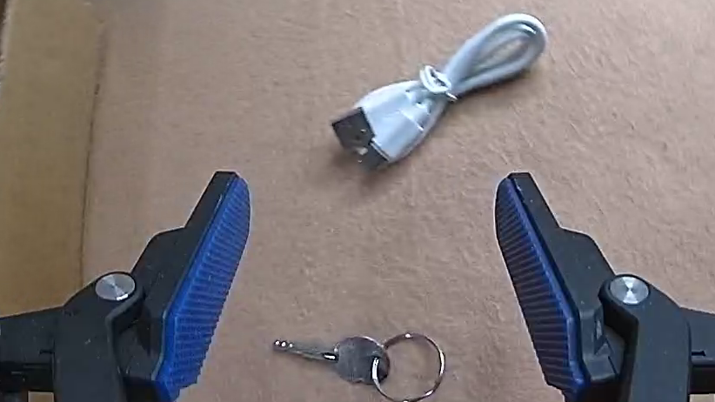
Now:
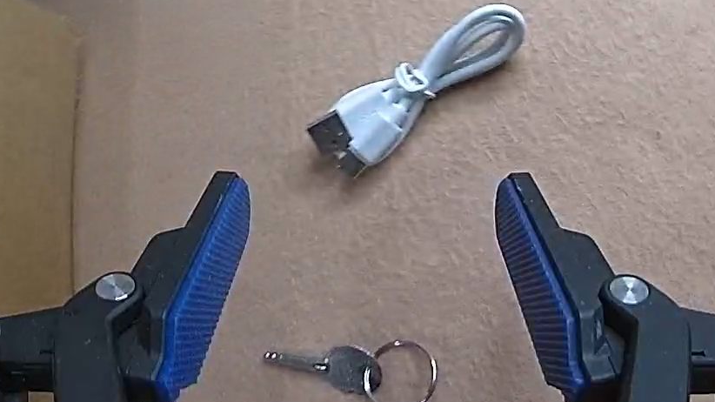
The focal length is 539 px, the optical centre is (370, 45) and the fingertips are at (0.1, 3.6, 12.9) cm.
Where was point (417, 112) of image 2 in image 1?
[438, 114]
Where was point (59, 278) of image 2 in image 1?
[71, 263]
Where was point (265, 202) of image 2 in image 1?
[283, 194]
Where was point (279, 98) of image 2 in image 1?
[302, 94]
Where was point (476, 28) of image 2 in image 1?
[498, 36]
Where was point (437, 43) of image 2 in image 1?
[461, 49]
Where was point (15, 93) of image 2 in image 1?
[38, 73]
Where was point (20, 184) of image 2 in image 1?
[38, 163]
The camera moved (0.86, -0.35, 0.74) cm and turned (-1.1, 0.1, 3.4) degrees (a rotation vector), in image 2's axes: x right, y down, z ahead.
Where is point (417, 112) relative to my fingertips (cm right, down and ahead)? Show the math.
Same point in image 1: (438, 114)
Lens distortion: small
Without the rotation = (438, 114) rotated by (1.1, -0.1, -3.4) degrees = (441, 99)
Shift in x = 441 − 417 = 24 px
Pixels from centre = 441 − 370 = 71 px
Depth = (focal length × move right − pixels from centre × move ahead) / shift = (539 × 0.86 − 71 × 0.74) / 24 = (463.54 − 52.54) / 24 = 411 / 24 = 17.1 cm
Right of the camera = (x − centre x) × depth / focal length = (417 − 370) × 17.1 / 539 = 1.5 cm
Down from the camera = (y − centre y) × depth / focal length = (112 − 45) × 17.1 / 539 = 2.1 cm
Offset = (right, down, depth) − fingertips = (1.5, 2.1, 17.1) − (0.1, 3.6, 12.9) = (1.4, -1.5, 4.2) cm
If I closed now, would that point be between the fingertips? no
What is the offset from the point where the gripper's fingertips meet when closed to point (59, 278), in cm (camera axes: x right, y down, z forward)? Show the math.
Same point in image 1: (71, 263)
Lens distortion: too large to triangulate
Depth ≈ 18.7 cm
Right of the camera ≈ -13.3 cm
Down from the camera ≈ 10.0 cm
Offset = (right, down, depth) − fingertips = (-13.3, 10.0, 18.7) − (0.1, 3.6, 12.9) = (-13.4, 6.4, 5.8) cm
If I closed now, would that point be between the fingertips? no
